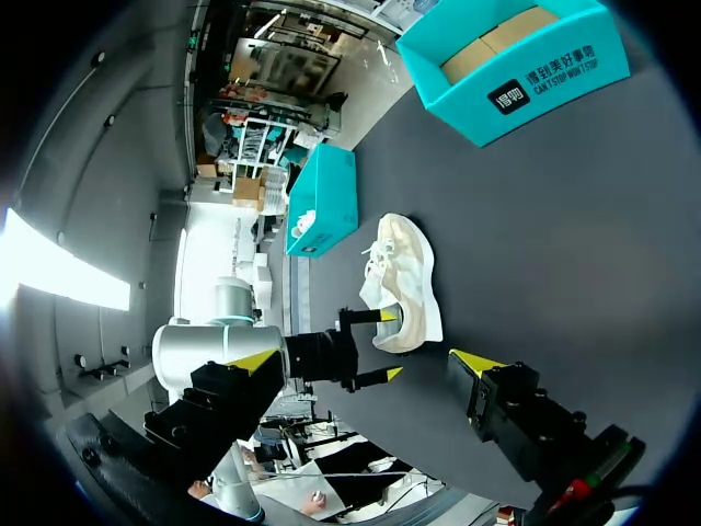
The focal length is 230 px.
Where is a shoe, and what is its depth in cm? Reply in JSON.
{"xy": [398, 289], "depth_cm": 38.8}
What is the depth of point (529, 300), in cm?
26.3
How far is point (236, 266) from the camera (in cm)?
373.6
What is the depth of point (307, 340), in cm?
29.9
